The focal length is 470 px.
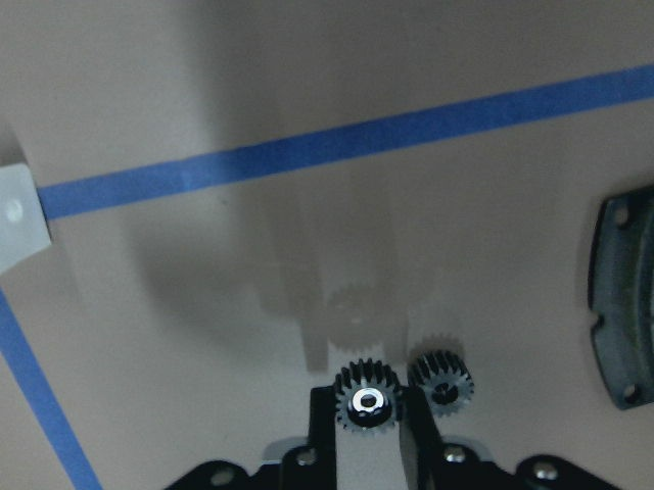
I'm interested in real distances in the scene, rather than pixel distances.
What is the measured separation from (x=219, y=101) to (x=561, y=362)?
15.2 centimetres

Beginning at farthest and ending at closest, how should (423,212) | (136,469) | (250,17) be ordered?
(136,469) → (423,212) → (250,17)

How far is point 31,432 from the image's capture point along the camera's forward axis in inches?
6.67

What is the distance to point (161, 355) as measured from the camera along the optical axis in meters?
0.162

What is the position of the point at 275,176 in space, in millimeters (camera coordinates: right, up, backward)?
(-16, 21, -143)

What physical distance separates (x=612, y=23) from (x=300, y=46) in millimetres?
89

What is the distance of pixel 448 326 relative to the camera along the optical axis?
6.59 inches

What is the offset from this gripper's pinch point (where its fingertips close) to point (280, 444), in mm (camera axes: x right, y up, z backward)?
(-31, -18, -20)

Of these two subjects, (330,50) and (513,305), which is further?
(513,305)

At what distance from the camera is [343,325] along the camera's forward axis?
0.164 metres

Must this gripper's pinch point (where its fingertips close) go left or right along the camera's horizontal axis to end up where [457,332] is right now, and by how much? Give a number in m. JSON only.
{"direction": "right", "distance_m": 0.033}

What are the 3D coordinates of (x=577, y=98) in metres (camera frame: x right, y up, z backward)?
(0.074, 0.045, -0.142)

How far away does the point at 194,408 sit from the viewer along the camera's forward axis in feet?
0.562

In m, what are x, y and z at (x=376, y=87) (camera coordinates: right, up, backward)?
(0.013, 0.046, -0.136)

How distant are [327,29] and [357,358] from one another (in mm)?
108

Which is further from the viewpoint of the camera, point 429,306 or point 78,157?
point 429,306

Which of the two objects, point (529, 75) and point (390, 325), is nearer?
point (529, 75)

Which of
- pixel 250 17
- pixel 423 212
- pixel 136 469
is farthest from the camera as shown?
pixel 136 469

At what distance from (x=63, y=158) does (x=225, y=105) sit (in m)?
0.049

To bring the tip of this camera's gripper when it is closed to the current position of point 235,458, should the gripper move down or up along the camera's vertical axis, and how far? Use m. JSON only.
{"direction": "down", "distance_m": 0.024}

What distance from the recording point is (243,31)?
0.418ft

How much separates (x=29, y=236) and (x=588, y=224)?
17.2 centimetres

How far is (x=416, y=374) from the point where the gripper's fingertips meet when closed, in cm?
2.3

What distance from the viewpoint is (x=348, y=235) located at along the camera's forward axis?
0.498ft

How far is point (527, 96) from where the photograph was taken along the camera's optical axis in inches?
5.53

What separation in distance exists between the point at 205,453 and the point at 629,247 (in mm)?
167

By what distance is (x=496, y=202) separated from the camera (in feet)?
0.498
